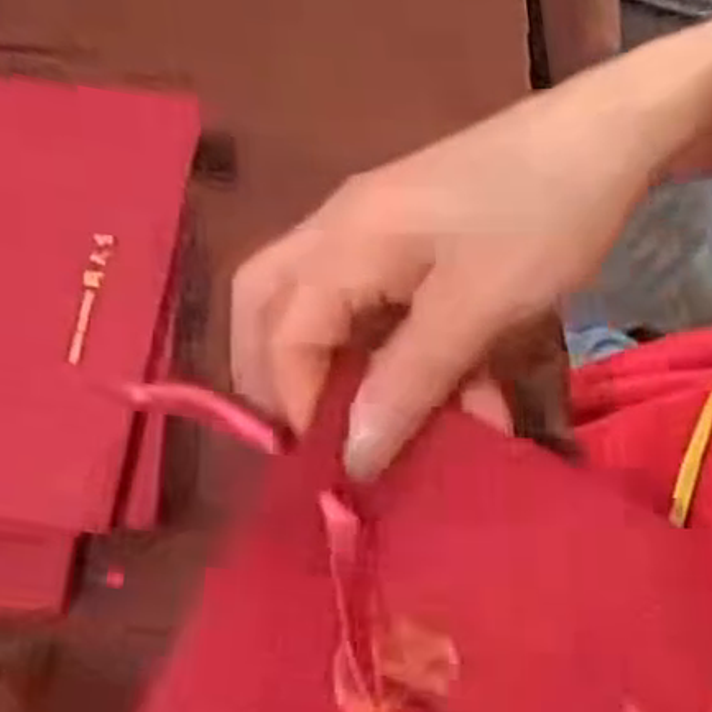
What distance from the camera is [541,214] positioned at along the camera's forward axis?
0.266 m

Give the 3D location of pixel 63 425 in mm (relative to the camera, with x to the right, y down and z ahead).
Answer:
(-82, 19, 329)

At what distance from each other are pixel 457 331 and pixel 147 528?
0.353ft

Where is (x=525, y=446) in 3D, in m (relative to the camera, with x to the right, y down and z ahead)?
(0.048, 0.025, 0.312)

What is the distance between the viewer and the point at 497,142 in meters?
0.274

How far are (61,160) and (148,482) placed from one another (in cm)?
10.6

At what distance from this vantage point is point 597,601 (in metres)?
0.316

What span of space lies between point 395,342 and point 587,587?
0.093 metres

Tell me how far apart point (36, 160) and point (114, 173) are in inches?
0.96

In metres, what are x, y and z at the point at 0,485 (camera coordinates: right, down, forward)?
(-0.097, 0.035, 0.323)

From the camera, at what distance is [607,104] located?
26.9cm

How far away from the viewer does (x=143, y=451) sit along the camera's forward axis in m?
0.326

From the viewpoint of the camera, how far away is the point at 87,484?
322 mm

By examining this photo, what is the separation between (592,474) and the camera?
1.051 feet

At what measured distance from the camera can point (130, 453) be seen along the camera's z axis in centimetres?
32.5

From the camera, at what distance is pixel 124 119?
35.4 centimetres
